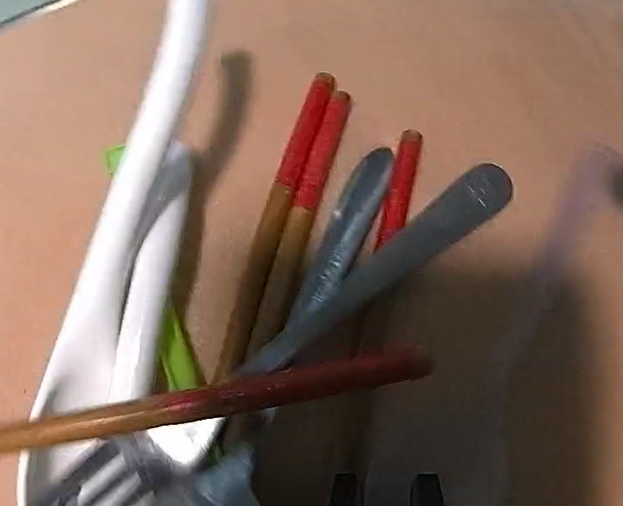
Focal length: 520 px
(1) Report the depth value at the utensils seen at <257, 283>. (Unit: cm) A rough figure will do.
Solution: Looks like 14 cm.
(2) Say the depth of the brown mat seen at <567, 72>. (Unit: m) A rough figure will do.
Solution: About 0.18 m.
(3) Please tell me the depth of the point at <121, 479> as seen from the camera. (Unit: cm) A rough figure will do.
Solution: The point at <121, 479> sits about 11 cm away.
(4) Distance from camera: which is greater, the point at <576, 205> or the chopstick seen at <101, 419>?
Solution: The farther one is the point at <576, 205>.
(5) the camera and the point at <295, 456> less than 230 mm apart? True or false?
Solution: True.
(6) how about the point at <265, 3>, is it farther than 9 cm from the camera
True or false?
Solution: True.
